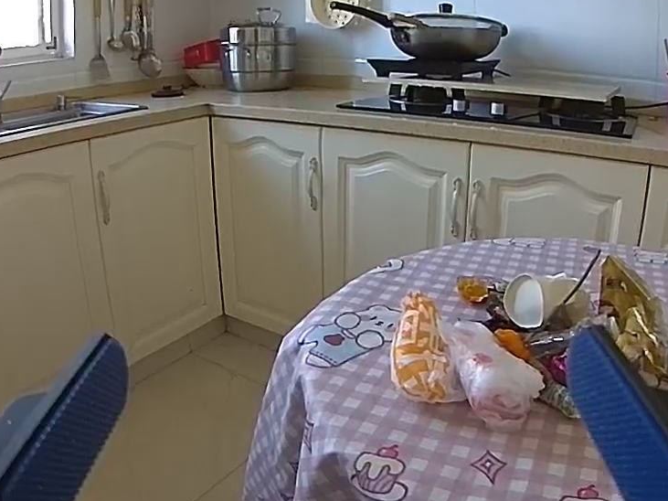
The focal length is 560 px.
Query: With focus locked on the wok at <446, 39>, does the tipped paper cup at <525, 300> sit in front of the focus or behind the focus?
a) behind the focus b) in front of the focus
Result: b
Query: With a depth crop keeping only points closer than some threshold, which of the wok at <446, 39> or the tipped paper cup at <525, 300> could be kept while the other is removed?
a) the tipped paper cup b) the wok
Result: a
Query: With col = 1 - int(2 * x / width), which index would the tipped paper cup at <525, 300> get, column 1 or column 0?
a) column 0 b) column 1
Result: a
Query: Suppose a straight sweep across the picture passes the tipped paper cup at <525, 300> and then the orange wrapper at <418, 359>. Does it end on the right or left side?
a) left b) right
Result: a
